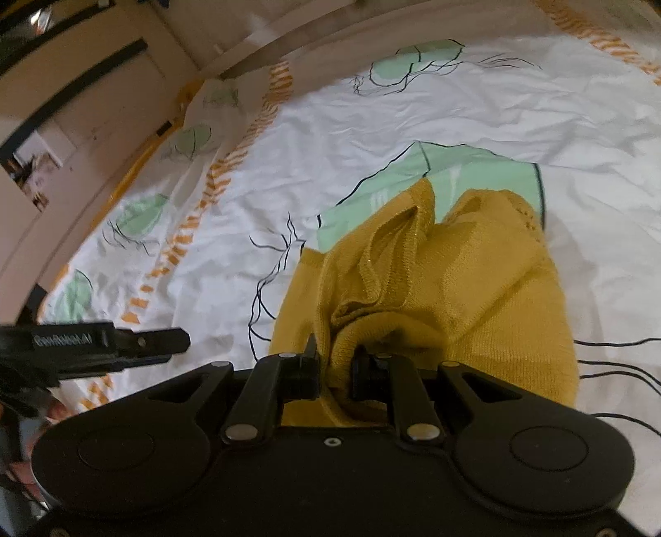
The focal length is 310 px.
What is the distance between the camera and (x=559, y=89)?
24.9cm

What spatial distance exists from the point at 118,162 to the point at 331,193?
814mm

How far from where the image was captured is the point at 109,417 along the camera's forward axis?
0.050m

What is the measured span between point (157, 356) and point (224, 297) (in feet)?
0.516

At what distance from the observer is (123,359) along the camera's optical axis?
0.440ft

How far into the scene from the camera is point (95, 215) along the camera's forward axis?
67.5 centimetres

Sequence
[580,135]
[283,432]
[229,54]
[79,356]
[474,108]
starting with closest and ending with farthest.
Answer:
[283,432] < [79,356] < [580,135] < [474,108] < [229,54]

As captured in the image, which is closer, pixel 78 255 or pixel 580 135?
pixel 580 135

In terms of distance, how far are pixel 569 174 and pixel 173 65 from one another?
4.154 ft

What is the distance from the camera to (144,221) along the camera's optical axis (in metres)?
0.563

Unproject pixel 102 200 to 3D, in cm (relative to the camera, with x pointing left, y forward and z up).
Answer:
(68.2, 69.9, 20.7)

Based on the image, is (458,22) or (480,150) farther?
(458,22)

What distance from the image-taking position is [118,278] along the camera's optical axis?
18.72 inches

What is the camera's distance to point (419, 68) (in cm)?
44.8

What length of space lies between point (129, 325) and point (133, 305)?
0.158 feet

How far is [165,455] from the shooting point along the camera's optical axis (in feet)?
0.145

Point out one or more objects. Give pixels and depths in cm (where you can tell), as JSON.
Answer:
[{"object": "sheet", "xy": [414, 111], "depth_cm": 37.5}, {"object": "yellow garment", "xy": [433, 280]}]

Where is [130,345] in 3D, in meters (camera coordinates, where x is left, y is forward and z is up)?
(0.111, 0.137, -0.041)
